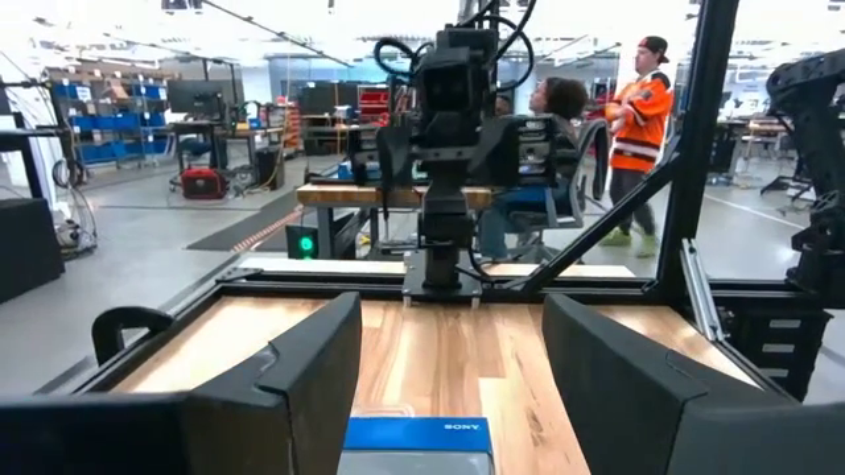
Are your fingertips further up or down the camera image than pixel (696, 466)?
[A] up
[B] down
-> A
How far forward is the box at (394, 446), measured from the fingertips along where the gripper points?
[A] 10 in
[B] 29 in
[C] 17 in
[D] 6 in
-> D
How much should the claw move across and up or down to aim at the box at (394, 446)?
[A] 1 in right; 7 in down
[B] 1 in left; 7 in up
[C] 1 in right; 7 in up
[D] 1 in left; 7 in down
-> D
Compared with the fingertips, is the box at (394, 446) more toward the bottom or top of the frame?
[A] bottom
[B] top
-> A
